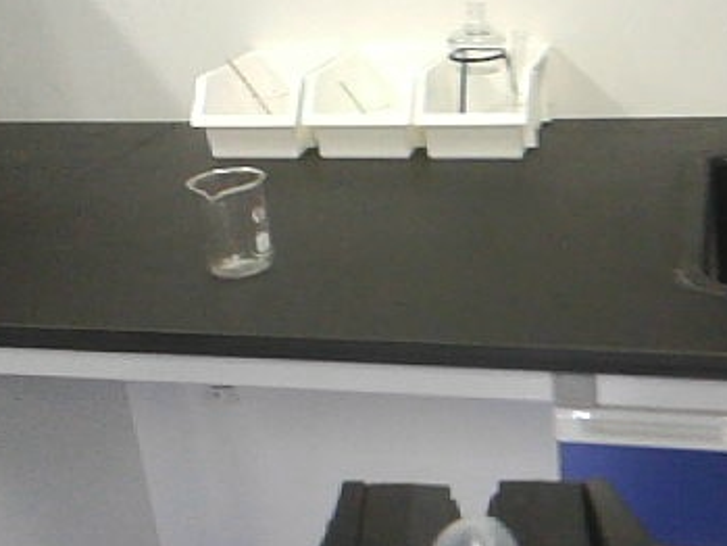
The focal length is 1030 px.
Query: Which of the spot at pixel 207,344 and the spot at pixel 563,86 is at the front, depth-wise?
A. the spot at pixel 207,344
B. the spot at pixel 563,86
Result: A.
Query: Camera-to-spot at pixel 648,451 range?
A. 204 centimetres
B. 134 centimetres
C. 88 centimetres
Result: C.
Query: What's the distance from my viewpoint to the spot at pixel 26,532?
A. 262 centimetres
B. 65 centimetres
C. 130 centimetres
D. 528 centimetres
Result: C.
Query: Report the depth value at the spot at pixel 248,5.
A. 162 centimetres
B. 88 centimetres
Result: A.
